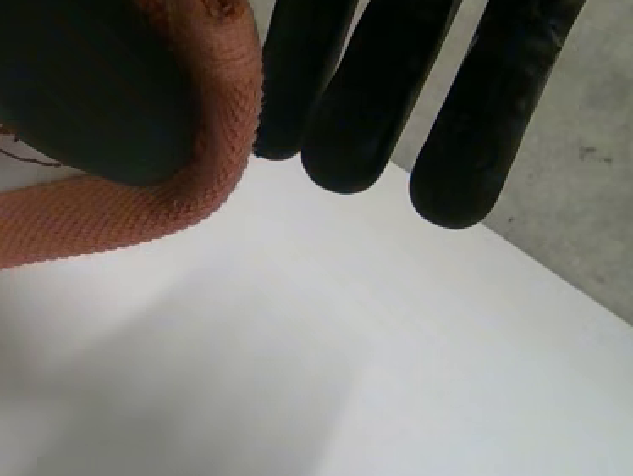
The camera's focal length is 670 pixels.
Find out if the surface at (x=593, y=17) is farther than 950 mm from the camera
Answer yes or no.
No.

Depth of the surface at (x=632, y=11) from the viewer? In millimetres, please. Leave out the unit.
562

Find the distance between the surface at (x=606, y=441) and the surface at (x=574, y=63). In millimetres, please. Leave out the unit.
326

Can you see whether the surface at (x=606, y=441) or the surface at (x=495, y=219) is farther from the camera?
surface at (x=495, y=219)

